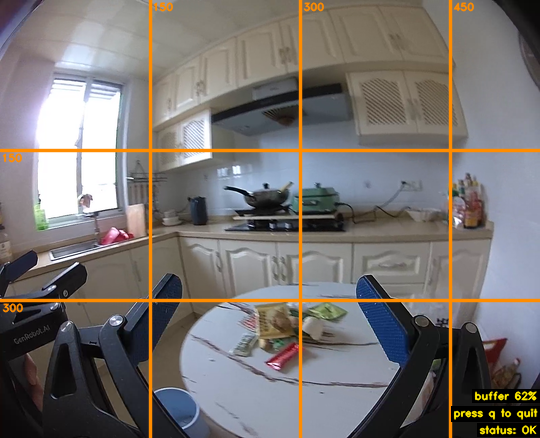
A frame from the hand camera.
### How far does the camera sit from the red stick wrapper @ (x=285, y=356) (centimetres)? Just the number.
33.3

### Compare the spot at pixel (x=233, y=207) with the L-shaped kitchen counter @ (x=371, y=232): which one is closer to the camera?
L-shaped kitchen counter @ (x=371, y=232)

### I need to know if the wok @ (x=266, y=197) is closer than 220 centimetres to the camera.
yes

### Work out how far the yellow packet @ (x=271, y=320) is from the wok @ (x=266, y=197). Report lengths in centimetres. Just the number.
95.5

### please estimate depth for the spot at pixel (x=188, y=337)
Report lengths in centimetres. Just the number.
40.2

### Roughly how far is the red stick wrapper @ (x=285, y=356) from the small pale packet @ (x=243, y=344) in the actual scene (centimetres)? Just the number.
10.0

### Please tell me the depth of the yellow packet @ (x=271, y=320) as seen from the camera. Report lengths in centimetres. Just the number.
40.2

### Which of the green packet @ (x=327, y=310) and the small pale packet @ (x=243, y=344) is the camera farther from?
green packet

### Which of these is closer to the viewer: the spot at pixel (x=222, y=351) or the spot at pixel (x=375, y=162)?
spot at pixel (x=222, y=351)

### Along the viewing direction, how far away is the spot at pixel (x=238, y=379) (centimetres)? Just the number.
28.2

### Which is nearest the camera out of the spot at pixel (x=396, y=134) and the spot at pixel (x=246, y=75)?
spot at pixel (x=396, y=134)

